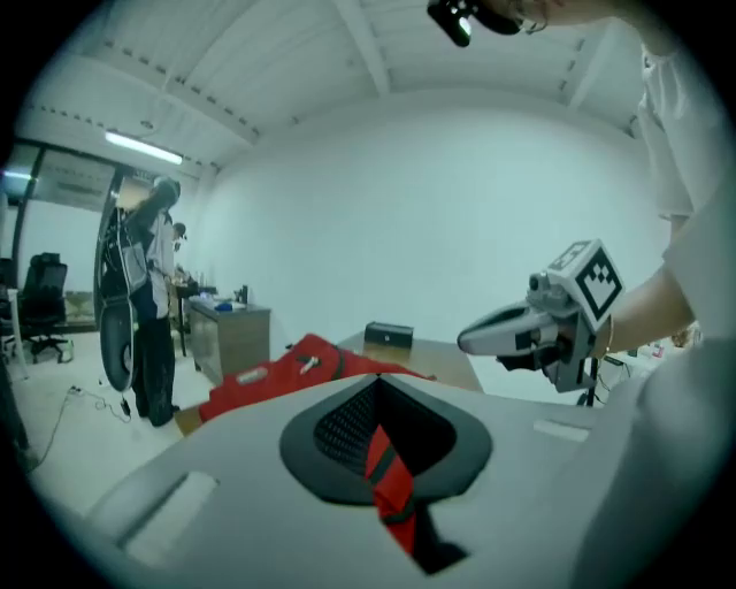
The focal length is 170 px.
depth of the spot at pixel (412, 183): 39.7 in
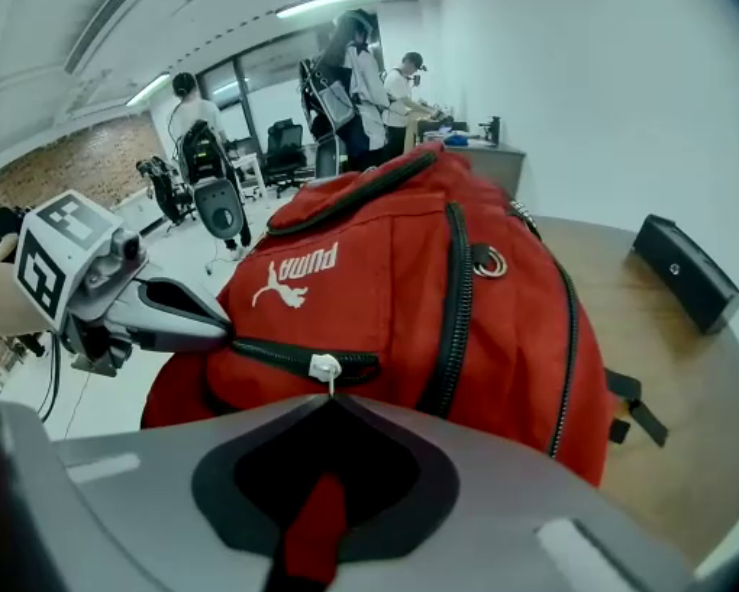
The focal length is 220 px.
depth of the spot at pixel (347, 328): 5.7 in
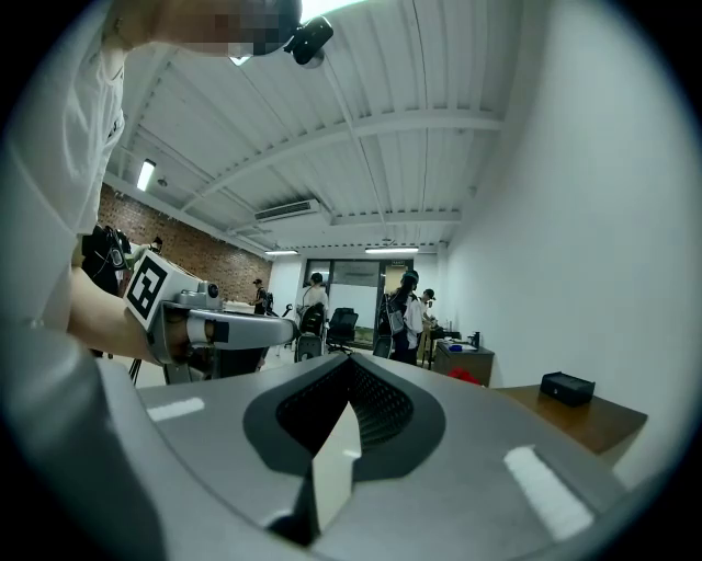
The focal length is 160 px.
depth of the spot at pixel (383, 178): 85.0 in
